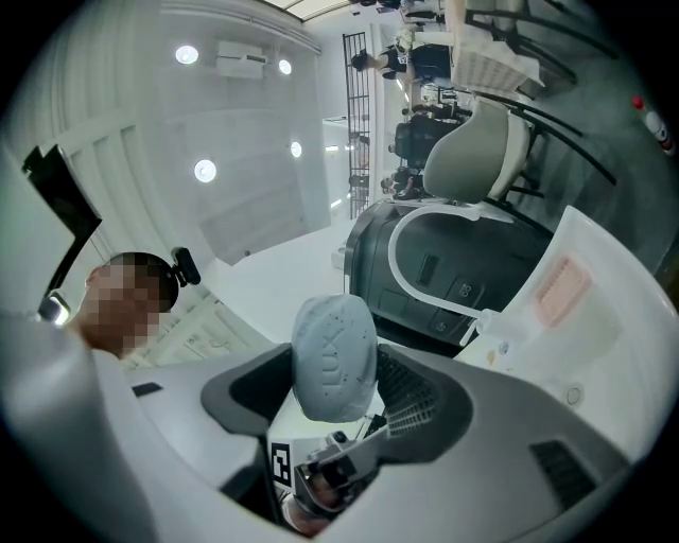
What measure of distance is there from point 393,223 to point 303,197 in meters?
4.855

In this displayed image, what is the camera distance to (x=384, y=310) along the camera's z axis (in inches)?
30.19

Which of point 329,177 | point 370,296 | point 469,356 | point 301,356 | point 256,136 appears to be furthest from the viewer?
point 329,177

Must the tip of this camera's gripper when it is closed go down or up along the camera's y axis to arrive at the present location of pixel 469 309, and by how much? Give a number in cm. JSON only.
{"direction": "down", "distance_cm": 2.8}

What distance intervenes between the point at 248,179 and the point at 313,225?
2515 millimetres

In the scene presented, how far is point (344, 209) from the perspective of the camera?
575.0 cm

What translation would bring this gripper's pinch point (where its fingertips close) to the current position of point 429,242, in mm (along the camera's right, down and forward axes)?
(328, -146, 413)

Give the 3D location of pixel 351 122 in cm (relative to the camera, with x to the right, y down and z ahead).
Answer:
(41.5, -461.5, 400.3)

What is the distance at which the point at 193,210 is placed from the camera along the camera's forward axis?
8.761 ft

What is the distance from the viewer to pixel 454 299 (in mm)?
531

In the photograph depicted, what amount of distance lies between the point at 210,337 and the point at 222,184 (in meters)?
3.298

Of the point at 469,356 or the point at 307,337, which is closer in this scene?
the point at 307,337

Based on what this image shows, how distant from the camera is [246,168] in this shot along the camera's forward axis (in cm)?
324.1

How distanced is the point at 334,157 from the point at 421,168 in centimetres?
467.4

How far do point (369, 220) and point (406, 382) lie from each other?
2.035ft

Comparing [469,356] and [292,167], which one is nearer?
[469,356]

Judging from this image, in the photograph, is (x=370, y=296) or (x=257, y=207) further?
(x=257, y=207)

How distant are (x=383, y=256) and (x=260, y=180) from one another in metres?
4.352

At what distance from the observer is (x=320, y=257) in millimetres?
2773

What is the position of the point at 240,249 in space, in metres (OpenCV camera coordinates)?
(-2.579, -0.497, 3.812)

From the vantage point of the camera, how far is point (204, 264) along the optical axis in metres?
1.257

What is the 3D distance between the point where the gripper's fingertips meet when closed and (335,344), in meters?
0.026

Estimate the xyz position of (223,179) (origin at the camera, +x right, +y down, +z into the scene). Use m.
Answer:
(-2.652, -2.050, 2.940)

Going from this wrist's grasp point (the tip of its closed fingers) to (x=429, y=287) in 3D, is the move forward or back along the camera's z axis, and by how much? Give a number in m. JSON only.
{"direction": "forward", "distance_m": 0.461}

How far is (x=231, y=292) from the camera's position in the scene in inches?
39.69

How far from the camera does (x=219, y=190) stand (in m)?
2.957

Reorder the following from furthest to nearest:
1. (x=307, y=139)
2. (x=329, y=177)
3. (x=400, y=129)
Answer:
1. (x=329, y=177)
2. (x=307, y=139)
3. (x=400, y=129)
